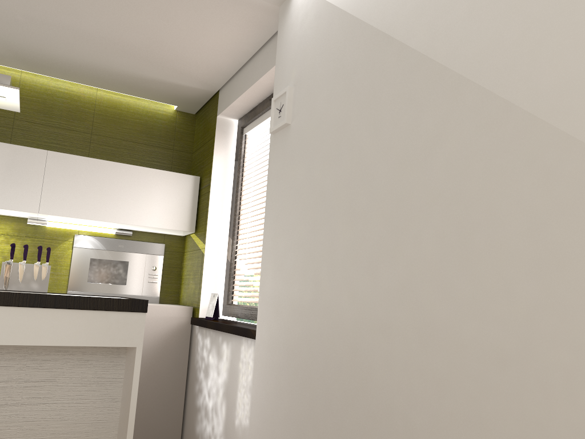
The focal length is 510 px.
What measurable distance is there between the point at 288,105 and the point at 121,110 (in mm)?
2146

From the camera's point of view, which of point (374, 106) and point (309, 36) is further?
point (309, 36)

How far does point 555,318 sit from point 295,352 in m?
1.14

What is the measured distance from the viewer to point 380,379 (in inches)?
60.1

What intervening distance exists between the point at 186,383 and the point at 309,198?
83.2 inches

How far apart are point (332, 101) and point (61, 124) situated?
8.46ft

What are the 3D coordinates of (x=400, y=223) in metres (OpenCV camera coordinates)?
(0.33, 0.01, 1.54)

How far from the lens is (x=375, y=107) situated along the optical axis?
174 centimetres

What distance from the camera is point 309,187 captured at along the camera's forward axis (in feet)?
6.84

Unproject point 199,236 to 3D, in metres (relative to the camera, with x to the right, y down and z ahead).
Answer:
(-0.69, 0.13, 3.75)

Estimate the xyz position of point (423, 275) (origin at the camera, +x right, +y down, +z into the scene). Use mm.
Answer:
(367, 157, 1417)

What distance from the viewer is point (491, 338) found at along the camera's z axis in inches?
46.8

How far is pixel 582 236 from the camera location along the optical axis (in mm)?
1022

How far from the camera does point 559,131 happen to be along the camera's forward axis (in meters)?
1.10

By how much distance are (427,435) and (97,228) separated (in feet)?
10.1

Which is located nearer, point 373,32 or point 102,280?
point 373,32

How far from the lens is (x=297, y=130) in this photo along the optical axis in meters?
2.25

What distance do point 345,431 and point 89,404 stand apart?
1.18 metres

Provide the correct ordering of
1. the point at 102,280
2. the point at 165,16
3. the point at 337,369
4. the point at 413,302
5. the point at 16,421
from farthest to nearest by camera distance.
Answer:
1. the point at 102,280
2. the point at 165,16
3. the point at 16,421
4. the point at 337,369
5. the point at 413,302

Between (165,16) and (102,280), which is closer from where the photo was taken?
(165,16)

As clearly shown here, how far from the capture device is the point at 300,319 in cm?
201

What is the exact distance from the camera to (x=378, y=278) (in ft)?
5.24

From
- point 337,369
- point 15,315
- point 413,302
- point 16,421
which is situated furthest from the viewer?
point 16,421
